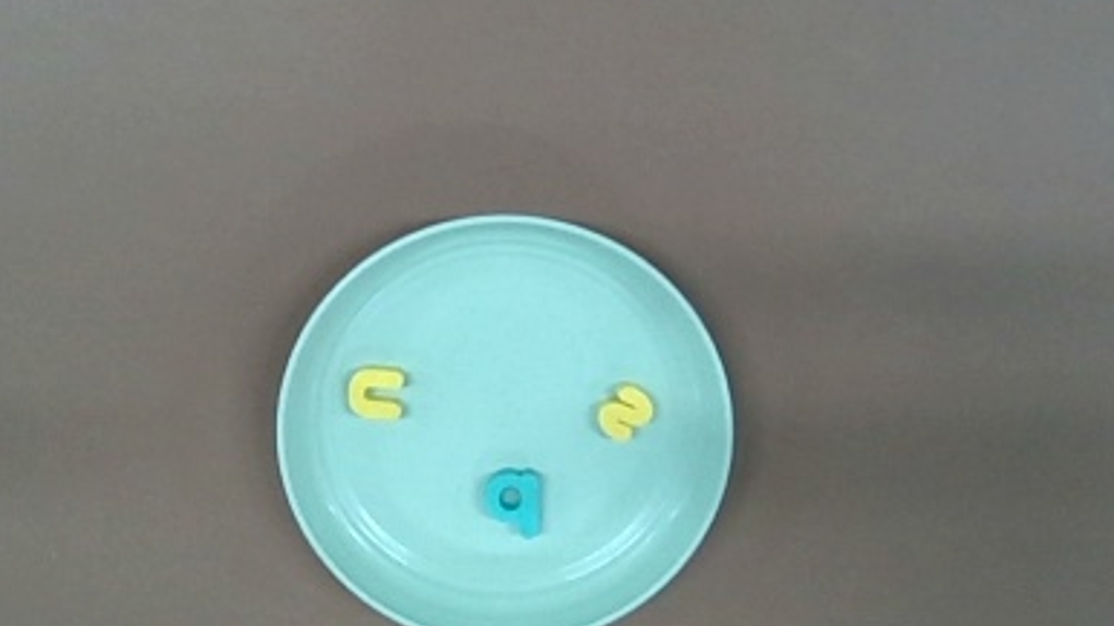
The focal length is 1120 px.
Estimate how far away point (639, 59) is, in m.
0.478
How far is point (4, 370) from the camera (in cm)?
51.3
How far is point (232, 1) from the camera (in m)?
0.477
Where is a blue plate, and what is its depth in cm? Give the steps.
Position in the image: (503, 425)
Endpoints: (278, 431), (731, 431)
Size in pixels = 731 - 278 = 453 px
Real size ≈ 19.8 cm
Depth = focal length · real size / size in pixels = 1120 · 19.8 / 453 = 49.0 cm
